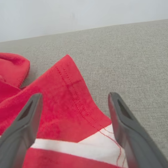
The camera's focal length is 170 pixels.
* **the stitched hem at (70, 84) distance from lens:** 0.175 meters
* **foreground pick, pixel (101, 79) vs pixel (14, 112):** pixel (14, 112)
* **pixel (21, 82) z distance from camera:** 0.216 meters
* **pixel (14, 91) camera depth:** 0.187 meters
